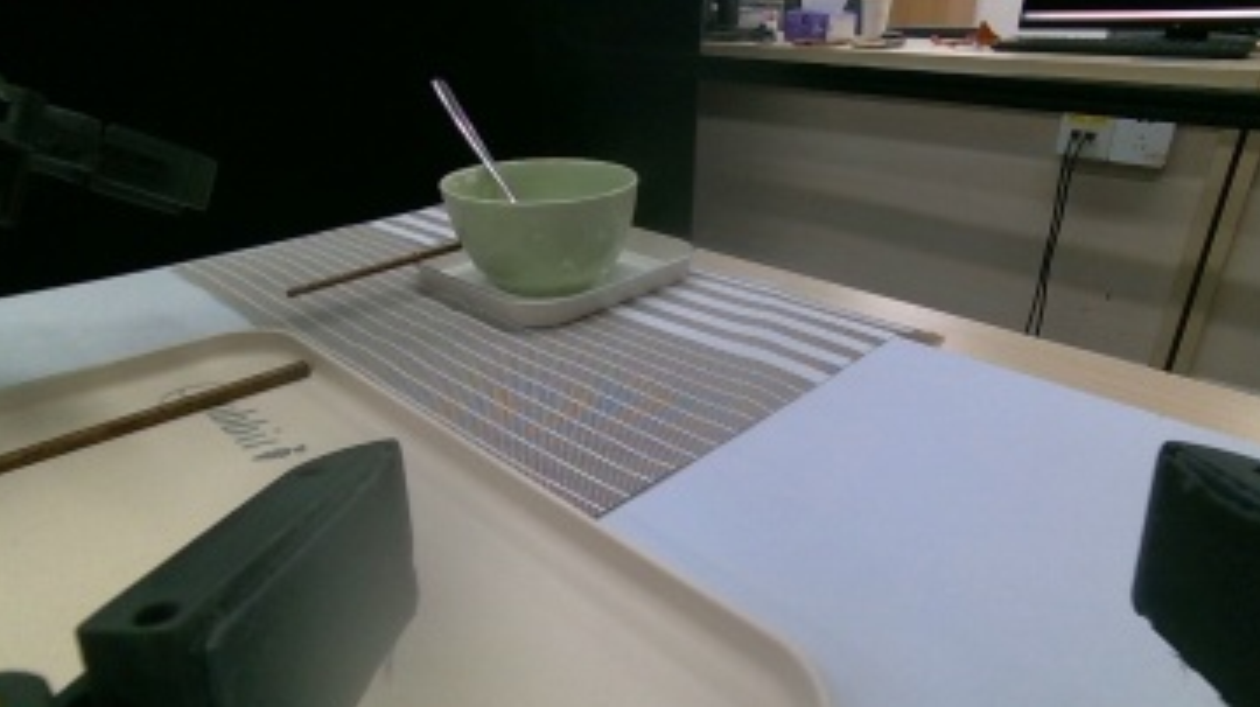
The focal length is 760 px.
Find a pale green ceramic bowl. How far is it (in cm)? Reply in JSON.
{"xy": [544, 243], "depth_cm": 43.3}
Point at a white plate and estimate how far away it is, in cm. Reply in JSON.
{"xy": [652, 264], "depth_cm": 51.7}
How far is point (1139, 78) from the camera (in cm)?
103.3
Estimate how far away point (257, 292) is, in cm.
48.9
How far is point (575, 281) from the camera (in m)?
0.46
